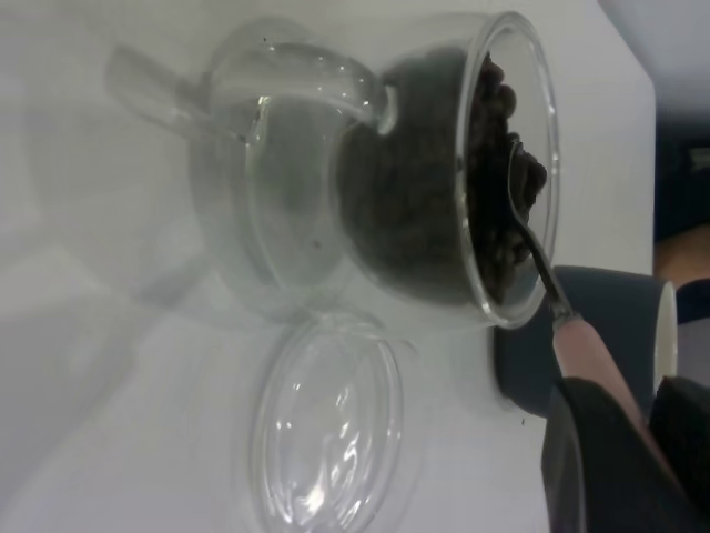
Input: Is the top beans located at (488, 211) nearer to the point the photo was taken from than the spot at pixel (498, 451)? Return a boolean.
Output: true
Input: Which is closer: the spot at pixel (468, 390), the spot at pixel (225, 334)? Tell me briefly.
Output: The spot at pixel (225, 334) is closer.
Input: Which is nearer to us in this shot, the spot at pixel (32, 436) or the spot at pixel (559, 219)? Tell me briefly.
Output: Looks like the spot at pixel (32, 436).
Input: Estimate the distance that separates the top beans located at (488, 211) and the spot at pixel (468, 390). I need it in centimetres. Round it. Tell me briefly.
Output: Straight line: 19 centimetres.
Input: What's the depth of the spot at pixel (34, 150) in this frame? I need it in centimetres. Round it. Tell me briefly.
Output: The camera is 16 centimetres from the spot at pixel (34, 150).
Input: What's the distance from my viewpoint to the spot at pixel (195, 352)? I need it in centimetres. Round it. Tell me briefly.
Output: Roughly 20 centimetres.
